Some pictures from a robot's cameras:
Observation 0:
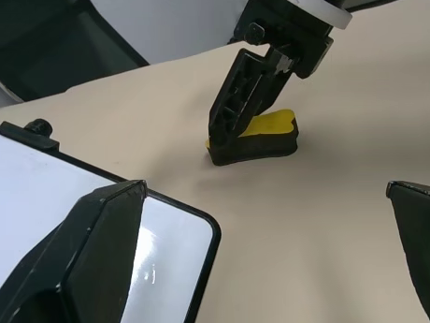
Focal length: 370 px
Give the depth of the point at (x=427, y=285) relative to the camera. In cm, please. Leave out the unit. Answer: 8.0
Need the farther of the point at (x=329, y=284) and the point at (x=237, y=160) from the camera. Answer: point at (x=237, y=160)
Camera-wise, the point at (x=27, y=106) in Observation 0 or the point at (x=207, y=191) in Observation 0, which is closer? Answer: point at (x=207, y=191) in Observation 0
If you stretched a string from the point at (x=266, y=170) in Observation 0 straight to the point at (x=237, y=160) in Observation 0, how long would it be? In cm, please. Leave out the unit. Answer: 2.9
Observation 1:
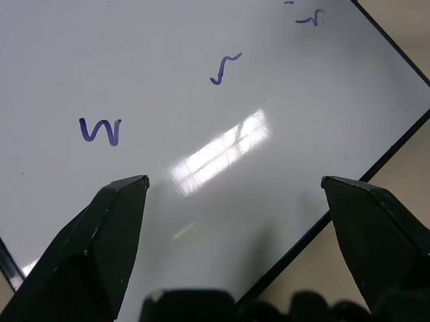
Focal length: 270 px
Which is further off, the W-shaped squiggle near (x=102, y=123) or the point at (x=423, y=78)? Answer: point at (x=423, y=78)
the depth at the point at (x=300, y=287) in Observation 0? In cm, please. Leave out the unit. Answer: 20.2
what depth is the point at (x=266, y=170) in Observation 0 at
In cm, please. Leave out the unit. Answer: 29.5
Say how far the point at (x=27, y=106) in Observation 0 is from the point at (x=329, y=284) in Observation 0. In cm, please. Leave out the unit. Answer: 68.9
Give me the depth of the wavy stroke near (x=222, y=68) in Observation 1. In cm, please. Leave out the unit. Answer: 16.8
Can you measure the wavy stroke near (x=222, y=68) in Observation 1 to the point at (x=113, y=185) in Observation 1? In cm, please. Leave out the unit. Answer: 11.4
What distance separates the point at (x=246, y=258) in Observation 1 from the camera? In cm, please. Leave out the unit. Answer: 12.7
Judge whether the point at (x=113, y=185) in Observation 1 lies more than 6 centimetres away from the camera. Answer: Yes.
